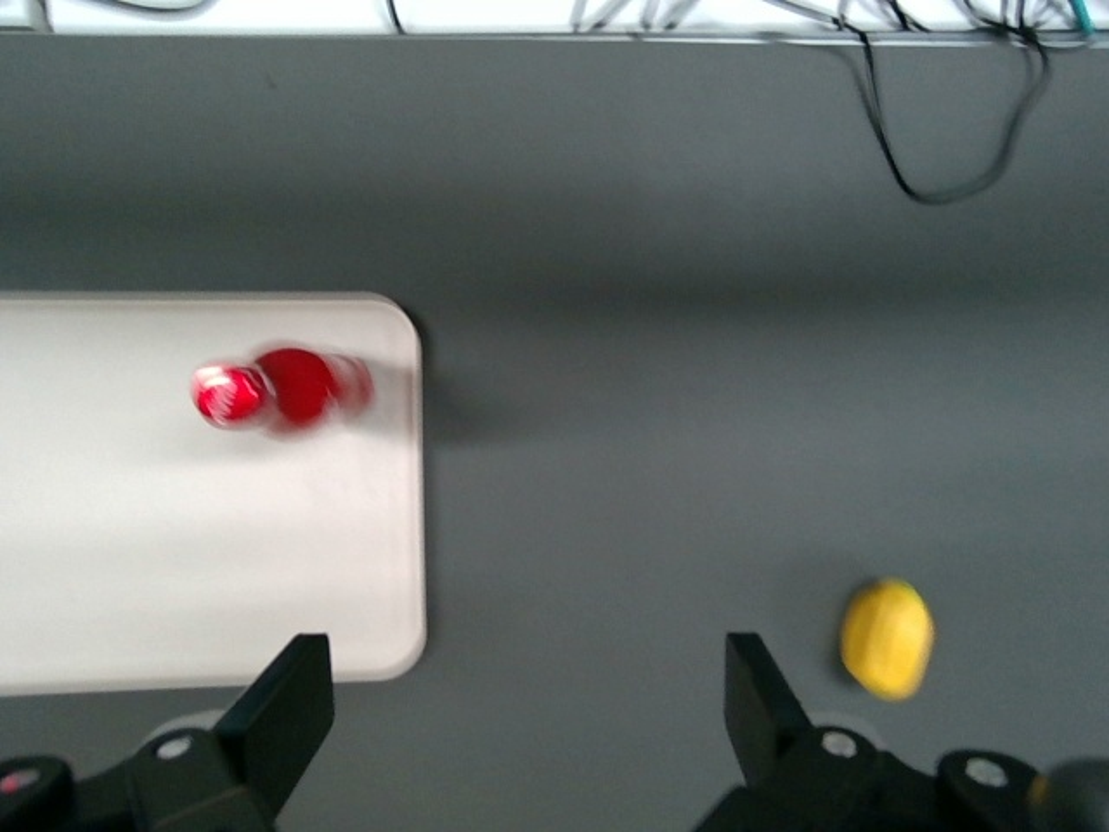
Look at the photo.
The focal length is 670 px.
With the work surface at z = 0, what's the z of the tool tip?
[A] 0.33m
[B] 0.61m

A

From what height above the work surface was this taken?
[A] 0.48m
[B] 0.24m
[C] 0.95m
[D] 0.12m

A

